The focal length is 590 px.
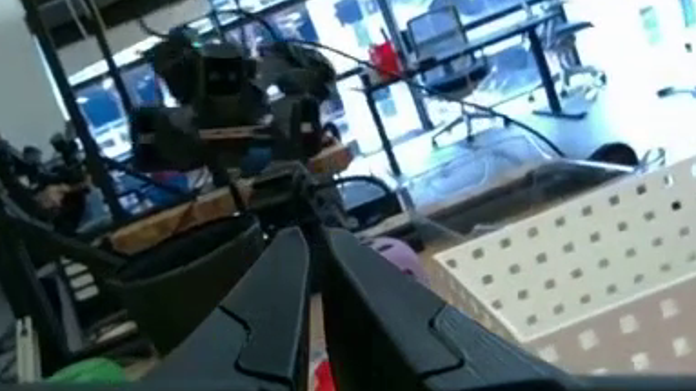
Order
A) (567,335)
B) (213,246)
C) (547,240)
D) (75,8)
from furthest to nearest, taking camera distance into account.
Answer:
(75,8), (213,246), (547,240), (567,335)

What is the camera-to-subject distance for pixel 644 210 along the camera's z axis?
439 mm

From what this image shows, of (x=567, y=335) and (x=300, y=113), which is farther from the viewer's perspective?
(x=300, y=113)

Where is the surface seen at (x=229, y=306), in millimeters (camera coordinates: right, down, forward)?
(-15, 14, 74)

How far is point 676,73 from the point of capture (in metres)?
4.068

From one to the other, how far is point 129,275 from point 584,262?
45.8cm

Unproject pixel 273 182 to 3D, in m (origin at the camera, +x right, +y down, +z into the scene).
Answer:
(-0.096, -0.017, 0.744)

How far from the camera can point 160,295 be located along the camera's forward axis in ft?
1.902

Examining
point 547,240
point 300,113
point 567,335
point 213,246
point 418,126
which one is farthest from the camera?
point 418,126

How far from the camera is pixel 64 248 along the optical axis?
0.723m

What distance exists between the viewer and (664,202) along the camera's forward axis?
0.440 meters

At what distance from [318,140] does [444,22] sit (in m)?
3.890

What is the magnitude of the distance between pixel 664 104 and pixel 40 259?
392.8 centimetres

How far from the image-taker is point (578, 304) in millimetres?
446

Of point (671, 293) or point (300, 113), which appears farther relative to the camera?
point (300, 113)

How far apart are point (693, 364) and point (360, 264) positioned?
0.274m

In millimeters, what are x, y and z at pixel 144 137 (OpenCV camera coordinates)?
(-188, -54, 526)

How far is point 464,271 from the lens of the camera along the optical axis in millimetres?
429

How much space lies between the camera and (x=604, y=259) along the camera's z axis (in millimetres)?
442

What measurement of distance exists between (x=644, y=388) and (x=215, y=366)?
1.50 inches

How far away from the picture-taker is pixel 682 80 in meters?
4.032

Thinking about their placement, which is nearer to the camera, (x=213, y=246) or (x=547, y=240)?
(x=547, y=240)

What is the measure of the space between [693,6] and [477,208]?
438.0 centimetres
